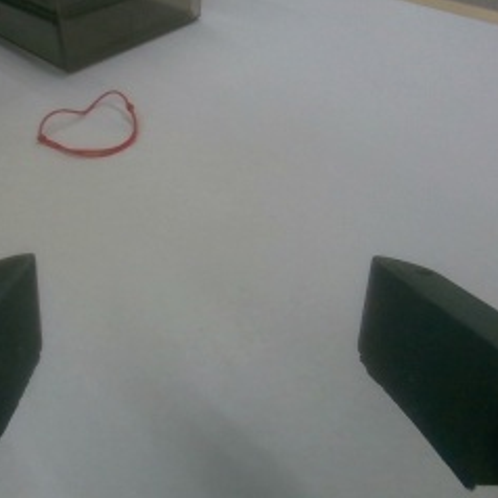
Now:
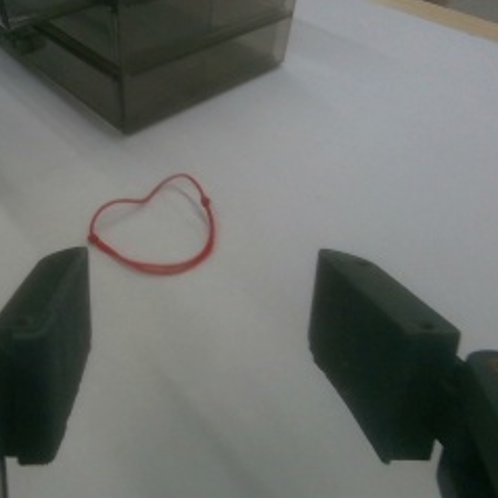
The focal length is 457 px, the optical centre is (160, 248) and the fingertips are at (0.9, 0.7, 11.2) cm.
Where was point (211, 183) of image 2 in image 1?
[137, 98]
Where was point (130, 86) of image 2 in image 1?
[67, 29]
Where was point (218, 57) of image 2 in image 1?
[144, 10]
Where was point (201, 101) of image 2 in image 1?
[131, 47]
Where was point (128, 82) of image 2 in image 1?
[64, 25]
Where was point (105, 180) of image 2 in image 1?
[52, 102]
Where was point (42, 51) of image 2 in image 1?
out of view
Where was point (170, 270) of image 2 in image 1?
[104, 153]
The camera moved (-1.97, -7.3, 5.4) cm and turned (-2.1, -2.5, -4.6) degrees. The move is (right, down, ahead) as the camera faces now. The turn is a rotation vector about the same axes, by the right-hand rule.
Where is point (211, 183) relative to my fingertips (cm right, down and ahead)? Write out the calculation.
Match in image 1: (137, 98)
Lens distortion: small
Without the rotation = (137, 98) rotated by (2.1, 2.5, 4.6) degrees = (170, 79)
Parallax in y = 79 − 183 = -104 px
Pixels from centre = 79 − 248 = -169 px
Depth = (focal length × move down − pixels from centre × move ahead) / parallax = (457 × (-7.3) − (-169) × 5.4) / (-104) = (-3336.1 − (-912.6)) / (-104) = -2423.5 / (-104) = 23.3 cm
Right of the camera = (x − centre x) × depth / focal length = (211 − 160) × 23.3 / 457 = 2.6 cm
Down from the camera = (y − centre y) × depth / focal length = (183 − 248) × 23.3 / 457 = -3.3 cm
Offset = (right, down, depth) − fingertips = (2.6, -3.3, 23.3) − (0.9, 0.7, 11.2) = (1.7, -4.0, 12.1) cm
Between the fingers? no
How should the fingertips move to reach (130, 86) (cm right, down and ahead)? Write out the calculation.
Match in image 1: (67, 29)
Lens distortion: small
Without the rotation = (67, 29) rotated by (2.1, 2.5, 4.6) degrees = (105, 4)
Parallax in y = 4 − 86 = -82 px
Pixels from centre = 4 − 248 = -244 px
Depth = (focal length × move down − pixels from centre × move ahead) / parallax = (457 × (-7.3) − (-244) × 5.4) / (-82) = (-3336.1 − (-1317.6)) / (-82) = -2018.5 / (-82) = 24.6 cm
Right of the camera = (x − centre x) × depth / focal length = (130 − 160) × 24.6 / 457 = -1.6 cm
Down from the camera = (y − centre y) × depth / focal length = (86 − 248) × 24.6 / 457 = -8.7 cm
Offset = (right, down, depth) − fingertips = (-1.6, -8.7, 24.6) − (0.9, 0.7, 11.2) = (-2.5, -9.4, 13.4) cm
Between the fingers? no
